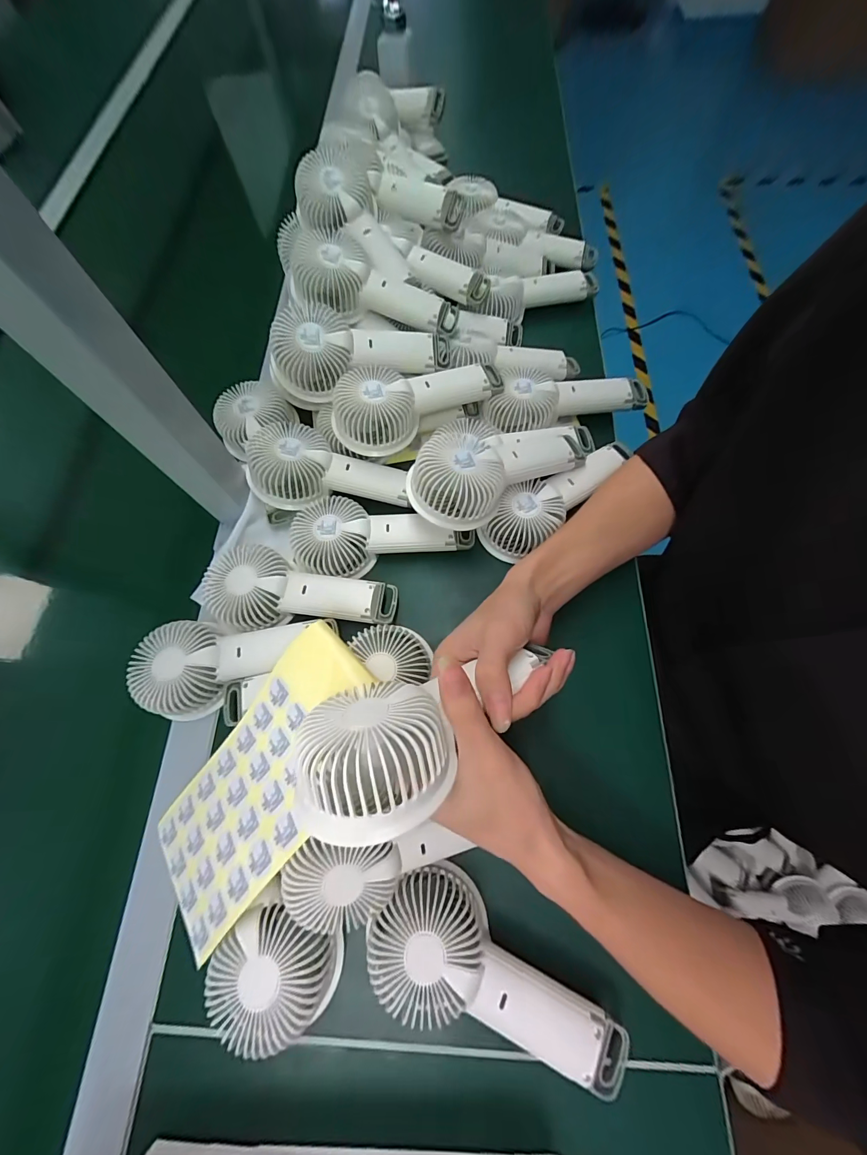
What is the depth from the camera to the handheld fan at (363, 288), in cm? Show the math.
Edge pixels: (290, 254), (456, 314)
Real size across the line of sight ≈ 19.3 cm
Size in the image = √((456 − 290)² + (314 − 254)²) = 177 px
Focal length ≈ 390 px
Depth = focal length × real size ÷ size in the image = 390 × 19.3 ÷ 177 = 42.5 cm
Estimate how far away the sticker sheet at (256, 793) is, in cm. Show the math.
Edge pixels: (365, 668), (181, 918)
Real size across the line of sight ≈ 23.4 cm
Size in the image = √((365 − 181)² + (918 − 668)²) = 310 px
Depth = focal length × real size ÷ size in the image = 390 × 23.4 ÷ 310 = 29.4 cm
